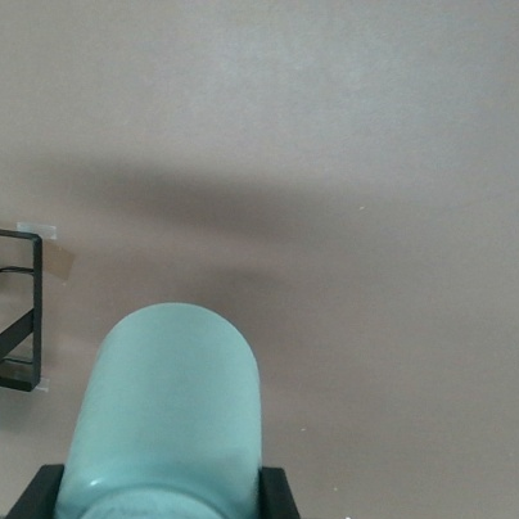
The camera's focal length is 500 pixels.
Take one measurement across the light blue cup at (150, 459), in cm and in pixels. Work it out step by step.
Physical size ≈ 5.6 cm
Edge pixels: (68, 458), (259, 461)
Size in pixels = √((259 - 68)² + (461 - 458)²) = 191 px
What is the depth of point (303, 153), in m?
0.337
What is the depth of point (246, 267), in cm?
36.9
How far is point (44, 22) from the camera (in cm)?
32.5
